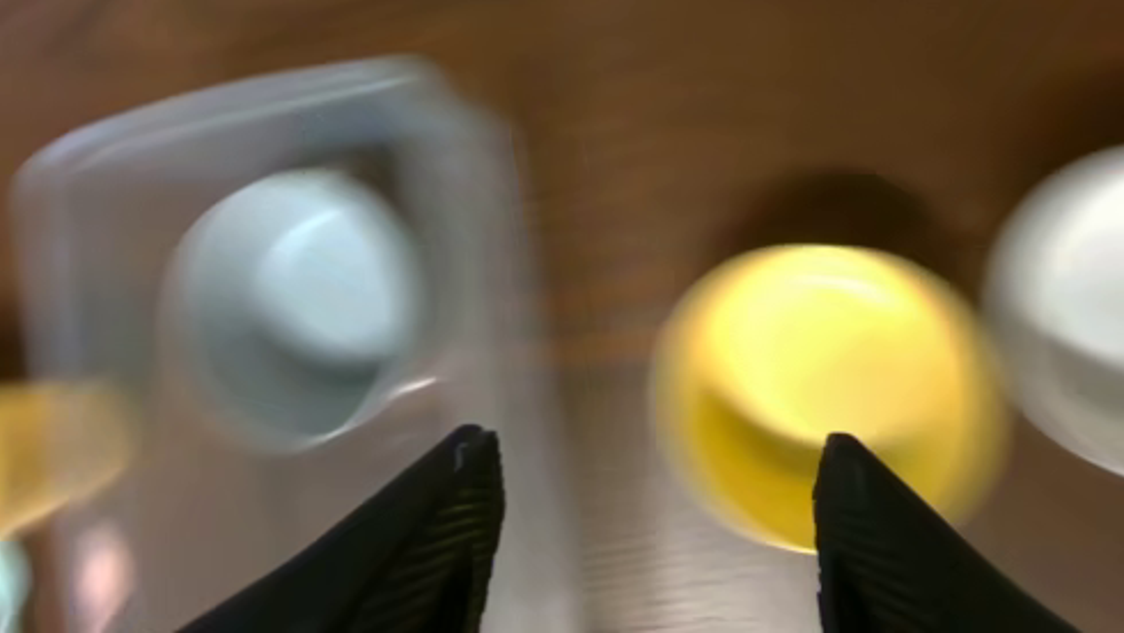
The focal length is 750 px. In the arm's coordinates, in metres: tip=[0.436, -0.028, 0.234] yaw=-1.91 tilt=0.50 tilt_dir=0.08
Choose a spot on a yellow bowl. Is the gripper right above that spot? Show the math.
Yellow bowl: pixel (822, 338)
Where the gripper would land: (768, 311)
Offset right in the picture ~ 0.024 m
Offset up in the picture ~ -0.012 m
Picture right, in the arm's axes = (cos(yaw), sin(yaw)) = (cos(-1.91), sin(-1.91)) = (-0.333, -0.943)
Picture up, in the arm's axes = (-sin(yaw), cos(yaw)) = (0.943, -0.333)
Move = offset right * picture right + offset up * picture up = 0.024 * (-0.333, -0.943) + (-0.012) * (0.943, -0.333) = (-0.019, -0.019) m
Goal = tip + move = (0.436, -0.028) + (-0.019, -0.019) = (0.417, -0.047) m
Distance to move = sqrt((-0.019)**2 + (-0.019)**2) = 0.027 m
Lined up (within 0.02 m)? 0.027 >= 0.02, so no
